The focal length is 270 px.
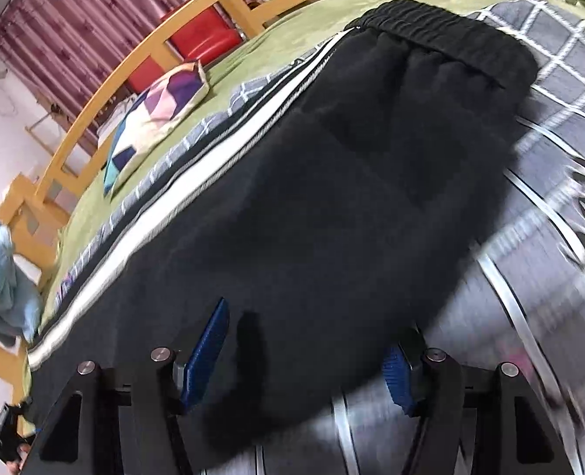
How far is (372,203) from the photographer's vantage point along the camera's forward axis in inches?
4.70

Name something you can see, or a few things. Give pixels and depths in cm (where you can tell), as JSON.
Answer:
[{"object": "elastic waistband", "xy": [446, 35]}, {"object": "grey checked blanket", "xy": [576, 118]}, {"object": "pants", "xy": [336, 206], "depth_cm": 12.7}, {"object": "patterned cushion", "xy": [152, 109], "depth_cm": 50.1}, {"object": "wooden bed rail", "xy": [237, 8], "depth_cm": 58.5}]

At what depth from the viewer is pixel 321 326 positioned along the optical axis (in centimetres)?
11.0

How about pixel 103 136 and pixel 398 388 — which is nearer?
pixel 398 388

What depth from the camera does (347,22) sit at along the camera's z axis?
15.18 inches

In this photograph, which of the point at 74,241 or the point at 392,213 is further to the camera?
the point at 74,241

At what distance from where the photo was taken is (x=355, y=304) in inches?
4.23

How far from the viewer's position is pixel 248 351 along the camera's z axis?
11.9 cm

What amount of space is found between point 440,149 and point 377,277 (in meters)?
0.069

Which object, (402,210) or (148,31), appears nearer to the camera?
(402,210)

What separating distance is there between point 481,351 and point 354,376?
51mm

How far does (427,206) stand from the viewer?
0.107 m

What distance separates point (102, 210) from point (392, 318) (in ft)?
2.323

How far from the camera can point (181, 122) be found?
0.505 metres

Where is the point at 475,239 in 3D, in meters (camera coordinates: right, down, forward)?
(0.077, 0.001, 0.095)

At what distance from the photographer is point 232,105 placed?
1.112 feet

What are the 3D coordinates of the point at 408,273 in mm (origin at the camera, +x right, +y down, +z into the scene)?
(47, 15, 102)

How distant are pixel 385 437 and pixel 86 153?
110.17 inches
